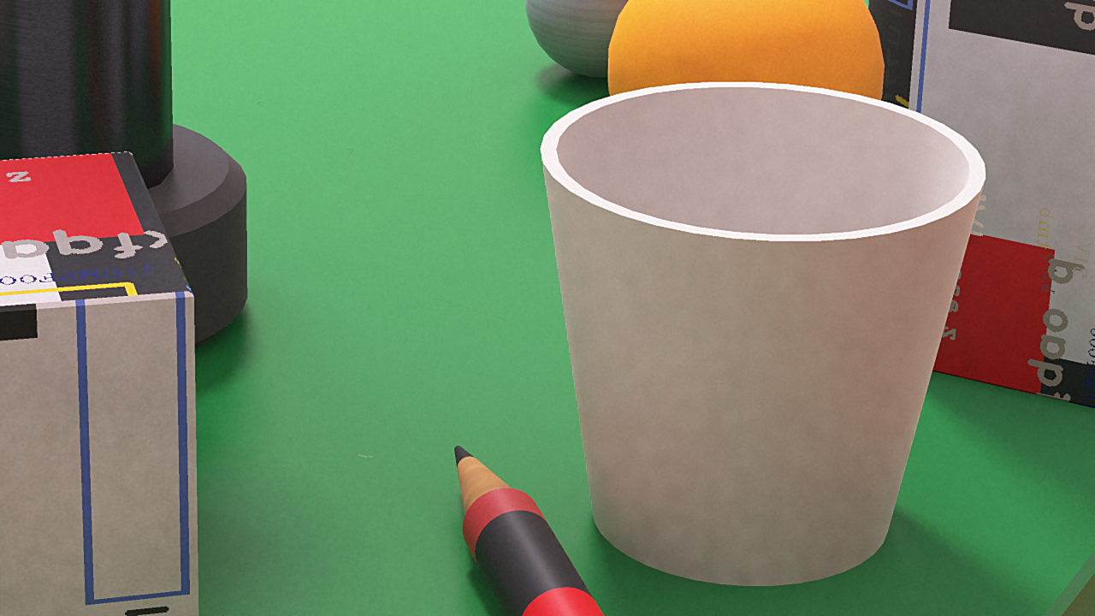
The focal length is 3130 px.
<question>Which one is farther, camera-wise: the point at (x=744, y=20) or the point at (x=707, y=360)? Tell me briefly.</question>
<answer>The point at (x=744, y=20) is farther.</answer>
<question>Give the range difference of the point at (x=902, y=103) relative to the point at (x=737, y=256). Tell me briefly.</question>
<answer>The point at (x=902, y=103) is 269 millimetres farther back.</answer>
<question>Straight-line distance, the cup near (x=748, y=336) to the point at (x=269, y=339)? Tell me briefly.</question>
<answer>Roughly 164 millimetres.</answer>
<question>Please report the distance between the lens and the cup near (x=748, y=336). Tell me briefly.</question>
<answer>575 millimetres or so.</answer>
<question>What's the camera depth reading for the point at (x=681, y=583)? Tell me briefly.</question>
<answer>The point at (x=681, y=583) sits about 606 millimetres away.</answer>
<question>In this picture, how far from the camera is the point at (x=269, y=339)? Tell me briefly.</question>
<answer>Looks like 705 millimetres.</answer>
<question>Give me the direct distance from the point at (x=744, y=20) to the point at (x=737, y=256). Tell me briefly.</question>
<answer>About 197 millimetres.</answer>
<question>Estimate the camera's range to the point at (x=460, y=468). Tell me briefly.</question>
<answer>Its depth is about 628 millimetres.</answer>
